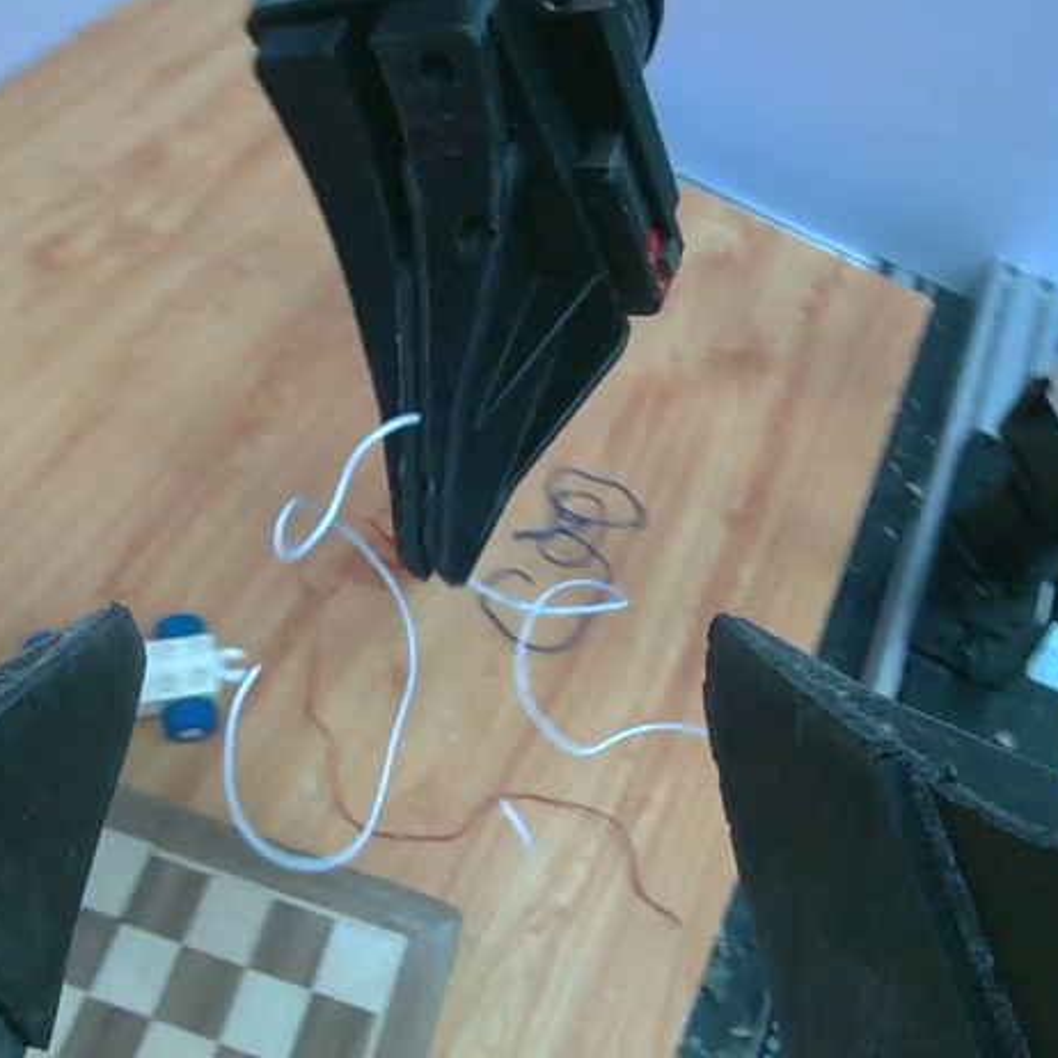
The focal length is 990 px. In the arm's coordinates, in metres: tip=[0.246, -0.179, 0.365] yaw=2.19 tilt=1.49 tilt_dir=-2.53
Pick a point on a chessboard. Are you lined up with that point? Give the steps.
Chessboard: at (241, 960)
Where the gripper would land, going straight down: (330, 991)
Error right in the picture ≈ -0.040 m
Error up in the picture ≈ 0.011 m
Picture right, in the arm's axes = (cos(yaw), sin(yaw)) = (cos(2.19), sin(2.19)) = (-0.580, 0.814)
Picture up, in the arm's axes = (-sin(yaw), cos(yaw)) = (-0.814, -0.580)
Move = error right × picture right + error up × picture up = -0.040 × (-0.580, 0.814) + 0.011 × (-0.814, -0.580) = (0.014, -0.039) m
Target = tip + move = (0.246, -0.179) + (0.014, -0.039) = (0.260, -0.218) m
Length of the move = √(0.014² + (-0.039)²) = 0.041 m
Lined up (within 0.02 m)? 0.041 ≥ 0.02, so no
